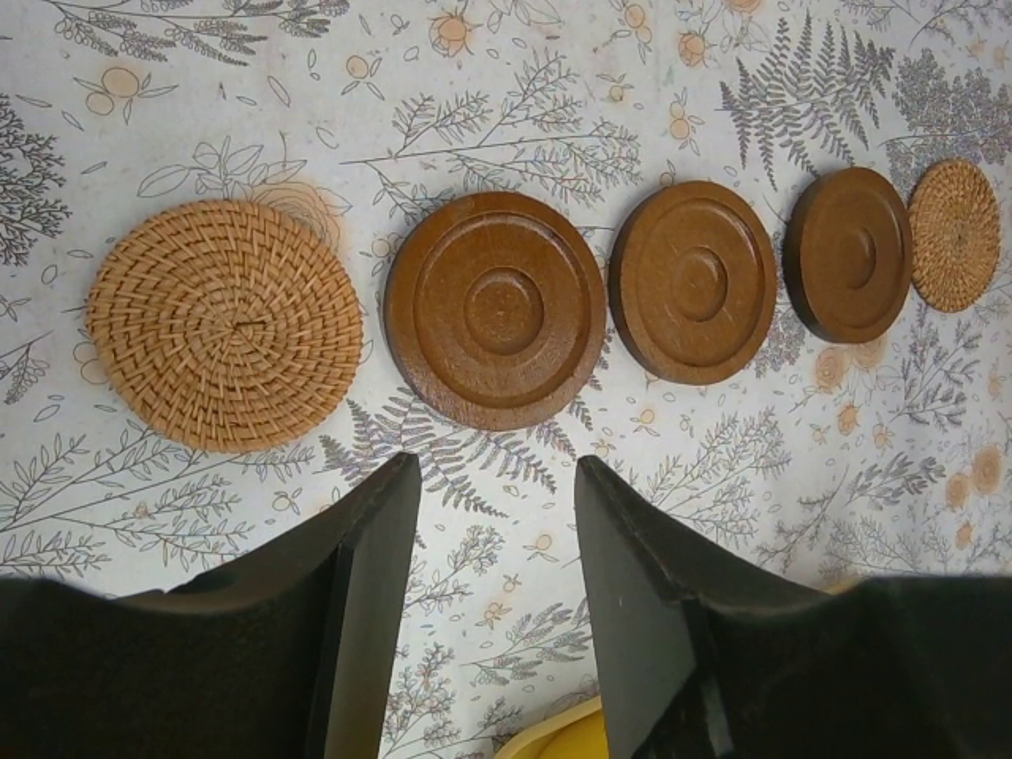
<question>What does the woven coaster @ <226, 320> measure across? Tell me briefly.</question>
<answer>Maybe 95 mm.</answer>
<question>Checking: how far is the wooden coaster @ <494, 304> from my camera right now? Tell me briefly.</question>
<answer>Close to 285 mm.</answer>
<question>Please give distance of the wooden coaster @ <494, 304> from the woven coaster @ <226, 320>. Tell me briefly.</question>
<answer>About 114 mm apart.</answer>
